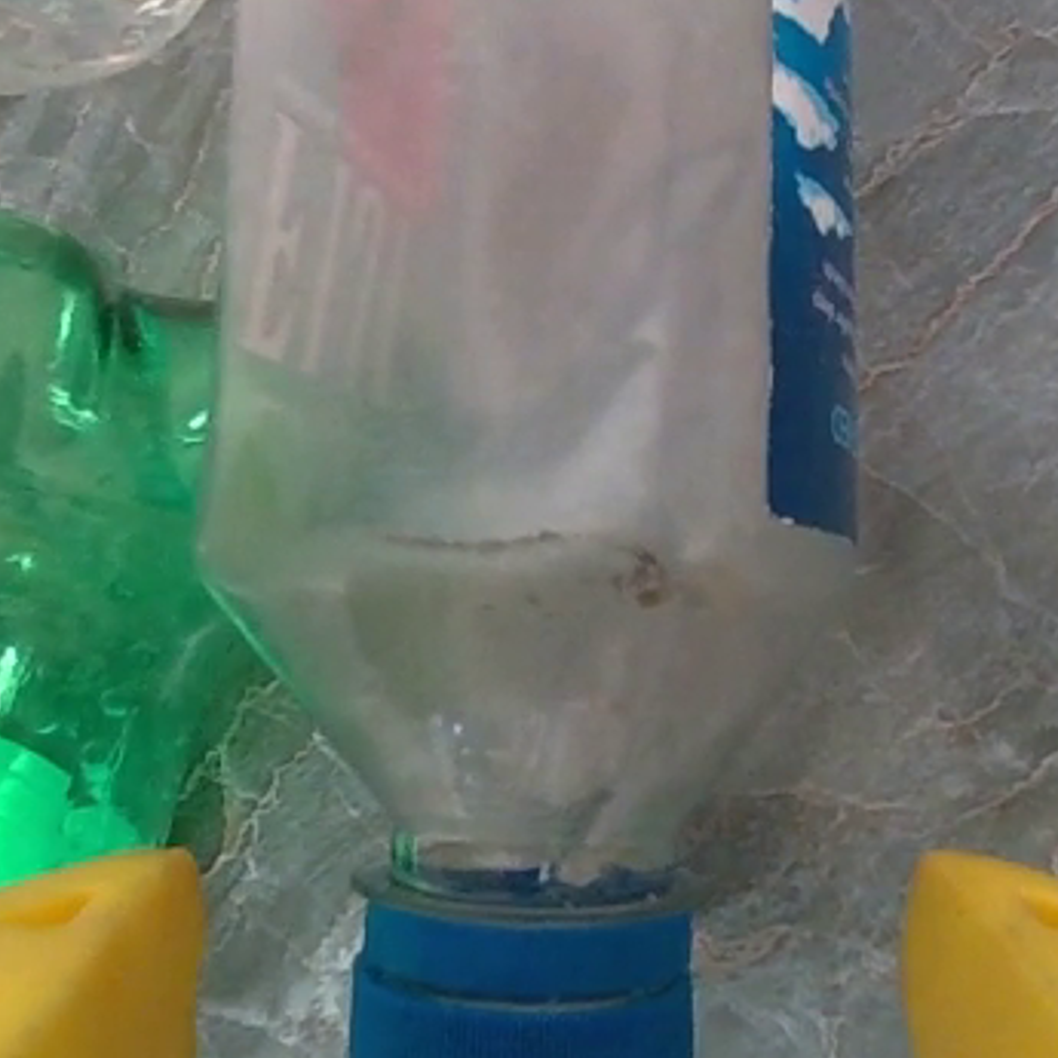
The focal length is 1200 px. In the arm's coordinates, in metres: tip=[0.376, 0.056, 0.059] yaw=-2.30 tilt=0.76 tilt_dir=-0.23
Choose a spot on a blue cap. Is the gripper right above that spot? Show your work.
Blue cap: at (522, 1038)
Spot straight below the gripper: (561, 908)
Gap right in the image ≈ -0.003 m
Gap up in the image ≈ -0.010 m
Image right, in the arm's axes = (cos(yaw), sin(yaw)) = (cos(-2.30), sin(-2.30)) = (-0.666, -0.746)
Image up, in the arm's axes = (-sin(yaw), cos(yaw)) = (0.746, -0.666)
Move = gap right × image right + gap up × image up = -0.003 × (-0.666, -0.746) + (-0.010) × (0.746, -0.666) = (-0.005, 0.009) m
Target = tip + move = (0.376, 0.056) + (-0.005, 0.009) = (0.371, 0.065) m
Length of the move = √((-0.005)² + 0.009²) = 0.010 m
Lined up (within 0.02 m)? 0.010 < 0.02, so yes
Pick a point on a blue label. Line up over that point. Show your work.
Blue label: at (817, 440)
Spot straight below the gripper: (561, 908)
Gap right in the image ≈ 0.022 m
Gap up in the image ≈ 0.035 m
Image right, in the arm's axes = (cos(yaw), sin(yaw)) = (cos(-2.30), sin(-2.30)) = (-0.666, -0.746)
Image up, in the arm's axes = (-sin(yaw), cos(yaw)) = (0.746, -0.666)
Move = gap right × image right + gap up × image up = 0.022 × (-0.666, -0.746) + 0.035 × (0.746, -0.666) = (0.011, -0.040) m
Target = tip + move = (0.376, 0.056) + (0.011, -0.040) = (0.387, 0.016) m
Length of the move = √(0.011² + (-0.040)²) = 0.041 m
Already lined up (within 0.02 m)? 0.041 ≥ 0.02, so no
